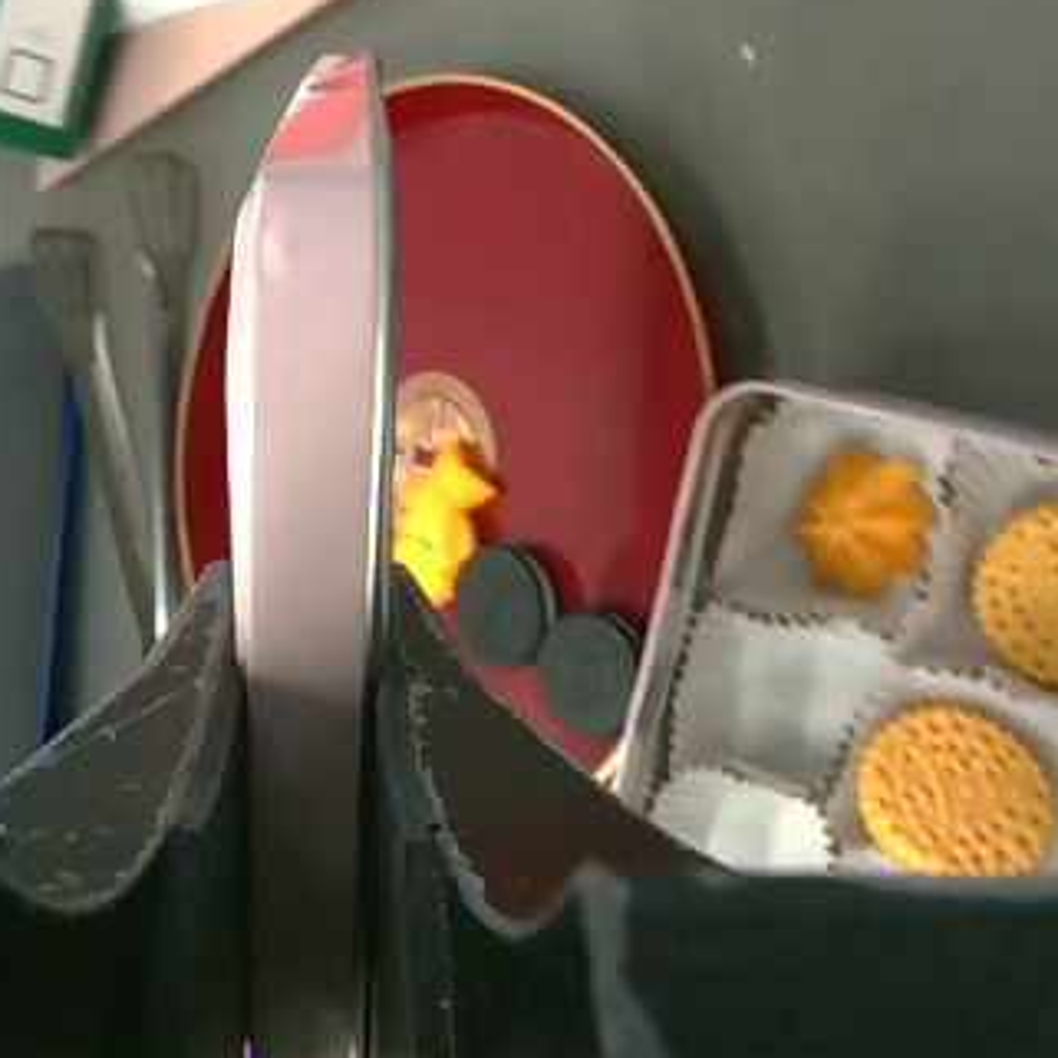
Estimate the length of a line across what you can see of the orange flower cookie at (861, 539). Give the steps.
Physical size ≈ 3.9 cm
Opposite edges: (847, 589), (884, 459)
Size in pixels = √((884 - 847)² + (589 - 459)²) = 135 px
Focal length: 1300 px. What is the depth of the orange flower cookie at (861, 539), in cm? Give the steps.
Depth = focal length × physical size / size in pixels = 1300 × 3.9 / 135 = 37.6 cm
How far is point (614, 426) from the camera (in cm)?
45.9
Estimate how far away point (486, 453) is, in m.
0.504
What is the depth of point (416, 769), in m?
0.087
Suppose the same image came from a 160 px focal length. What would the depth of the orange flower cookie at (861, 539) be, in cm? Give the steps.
Depth = focal length × physical size / size in pixels = 160 × 3.9 / 135 = 4.6 cm
